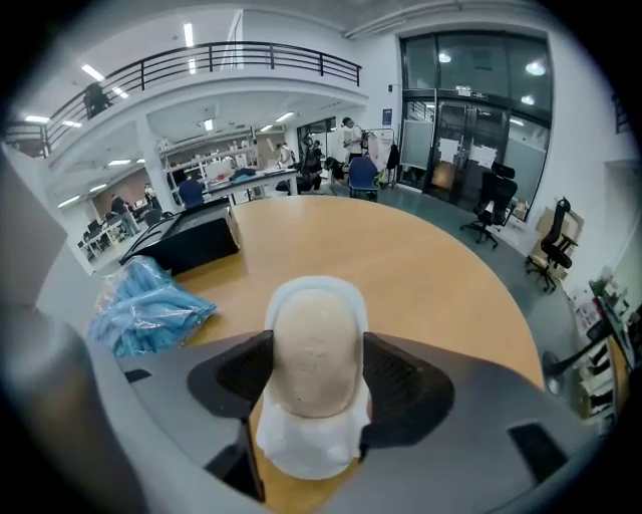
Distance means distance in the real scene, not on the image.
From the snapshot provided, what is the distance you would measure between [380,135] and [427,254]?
13.892 feet

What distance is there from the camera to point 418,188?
125.80 inches

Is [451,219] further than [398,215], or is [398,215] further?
[451,219]

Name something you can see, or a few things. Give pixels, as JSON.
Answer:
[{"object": "white dish", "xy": [307, 453]}]

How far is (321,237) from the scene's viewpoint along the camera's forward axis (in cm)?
32.5

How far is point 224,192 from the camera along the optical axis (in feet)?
3.251

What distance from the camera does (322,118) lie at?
397.3 centimetres

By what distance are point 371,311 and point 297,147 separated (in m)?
5.823

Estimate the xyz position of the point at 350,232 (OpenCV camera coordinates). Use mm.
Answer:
(67, -58, 336)

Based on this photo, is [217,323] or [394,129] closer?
[217,323]

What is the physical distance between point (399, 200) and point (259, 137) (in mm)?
4688

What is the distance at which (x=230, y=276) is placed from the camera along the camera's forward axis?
0.244 meters

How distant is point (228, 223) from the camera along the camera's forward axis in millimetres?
260

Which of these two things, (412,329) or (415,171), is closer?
(412,329)

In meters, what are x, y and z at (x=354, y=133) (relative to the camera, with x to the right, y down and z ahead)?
(0.640, -2.378, 2.366)

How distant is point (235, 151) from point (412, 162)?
4.032 m

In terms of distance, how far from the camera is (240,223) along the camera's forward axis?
40.8cm

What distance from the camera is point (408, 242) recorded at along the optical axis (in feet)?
0.977
